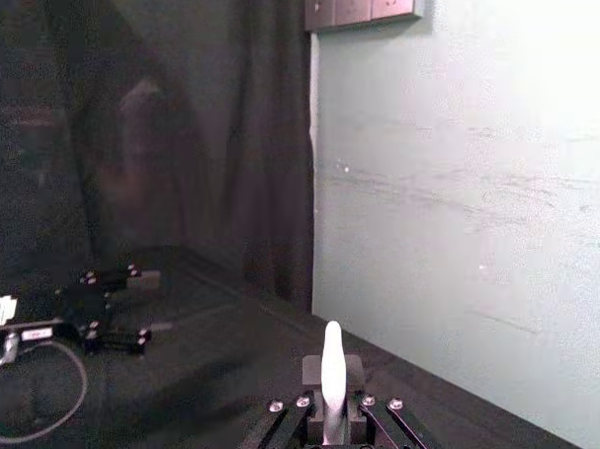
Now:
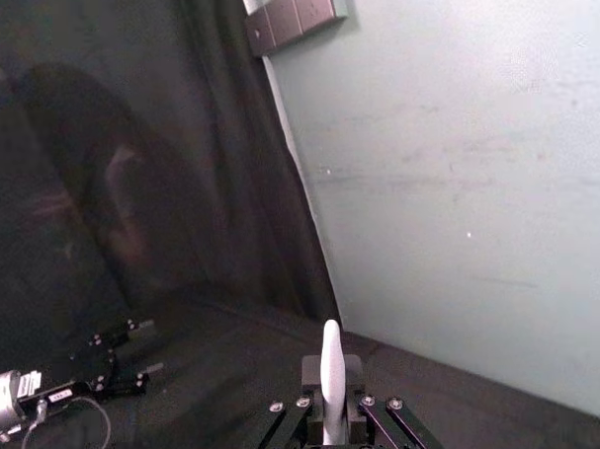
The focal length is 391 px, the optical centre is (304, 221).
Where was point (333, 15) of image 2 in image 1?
[411, 11]
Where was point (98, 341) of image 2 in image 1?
[91, 281]
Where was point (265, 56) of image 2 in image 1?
[314, 34]
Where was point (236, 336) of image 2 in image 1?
[226, 314]
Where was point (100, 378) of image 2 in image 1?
[93, 324]
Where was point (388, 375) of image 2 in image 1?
[409, 391]
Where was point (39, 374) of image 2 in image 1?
[13, 301]
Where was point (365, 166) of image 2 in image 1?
[389, 173]
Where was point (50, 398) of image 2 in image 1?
[23, 334]
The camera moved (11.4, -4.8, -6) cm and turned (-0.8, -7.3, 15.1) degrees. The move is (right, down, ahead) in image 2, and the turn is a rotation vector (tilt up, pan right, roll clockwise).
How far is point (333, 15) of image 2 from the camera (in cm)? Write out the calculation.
Match in image 1: (411, 11)
Lens distortion: small
Corrected for the turn = (411, 11) rotated by (0.8, 7.3, -15.1) degrees = (404, -32)
Shift in x = 404 − 333 = 71 px
Pixels from centre = 404 − 304 = 100 px
Depth = (focal length × move right − pixels from centre × move ahead) ÷ shift = (391 × 11.4 − 100 × (-6)) ÷ 71 = (4457.4 − (-600)) ÷ 71 = 5057.4 ÷ 71 = 71.2 cm
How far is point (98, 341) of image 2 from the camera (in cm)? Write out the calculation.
Match in image 1: (91, 281)
Lens distortion: small
Corrected for the turn = (91, 281) rotated by (0.8, 7.3, -15.1) degrees = (172, 316)
Shift in x = 172 − 98 = 74 px
Pixels from centre = 172 − 304 = -132 px
Depth = (focal length × move right − pixels from centre × move ahead) ÷ shift = (391 × 11.4 − (-132) × (-6)) ÷ 74 = (4457.4 − 792) ÷ 74 = 3665.4 ÷ 74 = 49.5 cm
